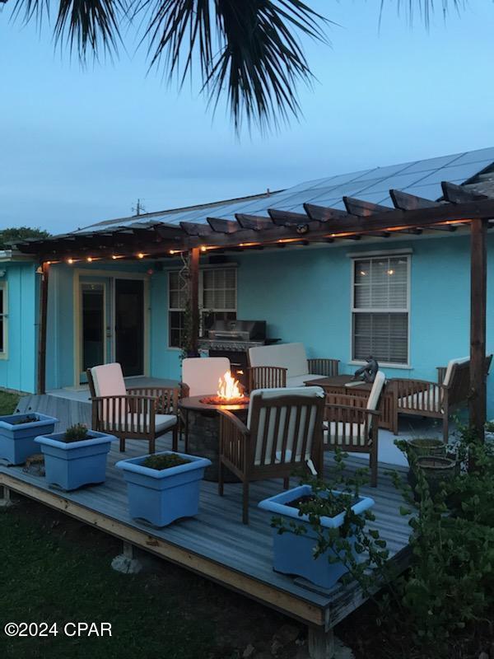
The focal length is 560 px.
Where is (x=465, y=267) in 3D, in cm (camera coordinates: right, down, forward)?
(279, -79, 717)

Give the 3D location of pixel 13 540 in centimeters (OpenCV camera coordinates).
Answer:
(-170, 154, 409)

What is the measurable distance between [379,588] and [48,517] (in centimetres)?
291

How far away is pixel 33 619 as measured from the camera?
3047mm

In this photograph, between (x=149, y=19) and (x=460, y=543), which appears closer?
(x=149, y=19)

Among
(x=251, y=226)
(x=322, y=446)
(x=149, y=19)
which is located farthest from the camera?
(x=251, y=226)

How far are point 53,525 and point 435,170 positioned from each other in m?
6.88

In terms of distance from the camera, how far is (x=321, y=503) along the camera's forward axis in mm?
2875

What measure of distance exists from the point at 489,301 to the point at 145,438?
4.54 metres

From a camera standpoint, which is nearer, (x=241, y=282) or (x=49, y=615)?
(x=49, y=615)

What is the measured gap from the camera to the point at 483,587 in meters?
2.64

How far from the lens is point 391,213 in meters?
5.17

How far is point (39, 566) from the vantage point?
368 centimetres

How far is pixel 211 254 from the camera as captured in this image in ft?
32.8

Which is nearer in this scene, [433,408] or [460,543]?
[460,543]

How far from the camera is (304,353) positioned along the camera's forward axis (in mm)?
8703

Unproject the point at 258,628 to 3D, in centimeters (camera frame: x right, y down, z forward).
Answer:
(6, 159, 298)

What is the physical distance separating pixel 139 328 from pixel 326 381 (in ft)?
16.9

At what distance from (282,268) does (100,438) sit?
5.54 m

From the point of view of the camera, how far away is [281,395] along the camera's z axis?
3703 millimetres

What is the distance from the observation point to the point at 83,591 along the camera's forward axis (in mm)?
3322

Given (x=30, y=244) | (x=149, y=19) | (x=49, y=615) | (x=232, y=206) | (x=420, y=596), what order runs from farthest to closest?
1. (x=232, y=206)
2. (x=30, y=244)
3. (x=49, y=615)
4. (x=420, y=596)
5. (x=149, y=19)

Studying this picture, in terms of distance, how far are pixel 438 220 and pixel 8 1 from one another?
3908 mm
